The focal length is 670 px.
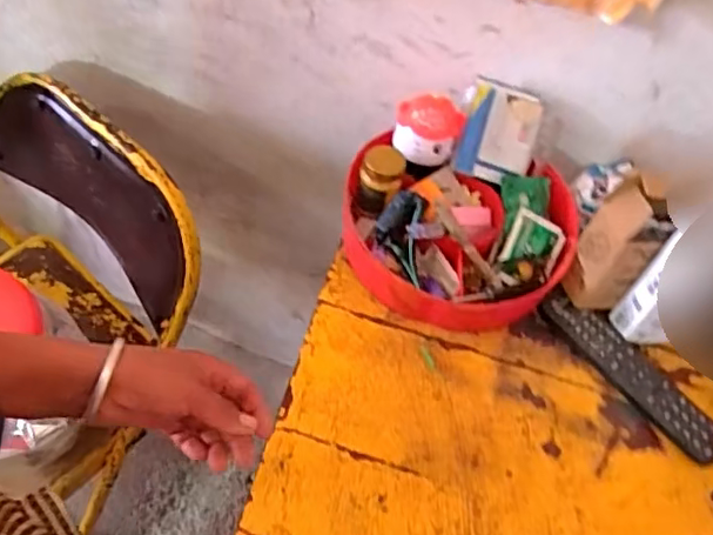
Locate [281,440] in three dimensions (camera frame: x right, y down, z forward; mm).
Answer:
(-67, 150, 591)

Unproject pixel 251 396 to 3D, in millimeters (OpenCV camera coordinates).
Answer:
(-83, 101, 528)

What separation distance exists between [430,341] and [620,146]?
0.320 metres

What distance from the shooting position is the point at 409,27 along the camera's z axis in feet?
2.350

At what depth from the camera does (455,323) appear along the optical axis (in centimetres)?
66.6

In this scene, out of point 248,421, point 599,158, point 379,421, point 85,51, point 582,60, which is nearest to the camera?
point 248,421

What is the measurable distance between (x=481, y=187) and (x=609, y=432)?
265 mm

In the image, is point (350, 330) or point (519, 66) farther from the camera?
point (519, 66)

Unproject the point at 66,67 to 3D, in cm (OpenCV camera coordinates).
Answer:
(-41.9, -28.8, 93.3)

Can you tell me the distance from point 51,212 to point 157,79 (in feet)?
1.708

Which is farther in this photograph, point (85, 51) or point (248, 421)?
point (85, 51)

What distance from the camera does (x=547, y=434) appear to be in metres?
0.633

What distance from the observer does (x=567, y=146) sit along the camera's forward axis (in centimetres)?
79.3

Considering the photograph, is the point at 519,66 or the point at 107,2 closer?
the point at 519,66

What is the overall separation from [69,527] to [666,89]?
672 mm

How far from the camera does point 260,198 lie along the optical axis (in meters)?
1.030

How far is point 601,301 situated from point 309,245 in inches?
20.70

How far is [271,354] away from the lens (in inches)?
56.99

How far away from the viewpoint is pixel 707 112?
70.0cm

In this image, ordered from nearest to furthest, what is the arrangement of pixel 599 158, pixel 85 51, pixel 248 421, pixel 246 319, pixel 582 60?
pixel 248 421 → pixel 582 60 → pixel 599 158 → pixel 85 51 → pixel 246 319

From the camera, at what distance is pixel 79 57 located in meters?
0.909

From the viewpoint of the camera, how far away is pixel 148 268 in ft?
2.801

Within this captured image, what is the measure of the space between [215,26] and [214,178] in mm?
291
